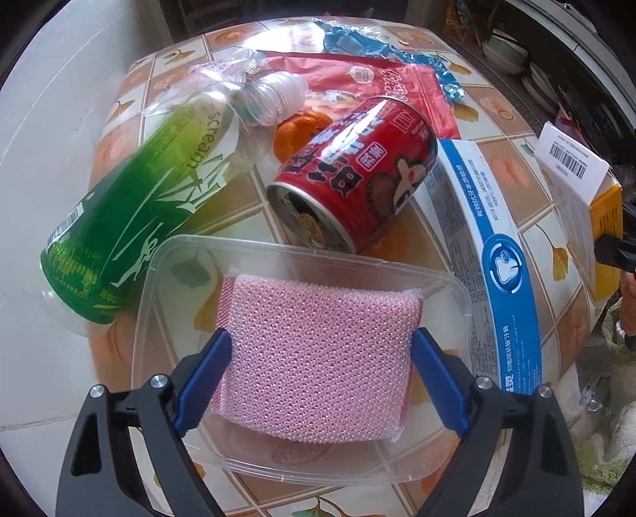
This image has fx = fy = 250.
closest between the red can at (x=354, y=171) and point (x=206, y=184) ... The red can at (x=354, y=171)
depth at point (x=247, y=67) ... 0.15 metres
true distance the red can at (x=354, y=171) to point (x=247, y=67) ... 0.16 metres
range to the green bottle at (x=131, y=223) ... 0.10 metres
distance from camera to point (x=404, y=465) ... 0.11 metres
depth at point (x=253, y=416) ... 0.10 metres
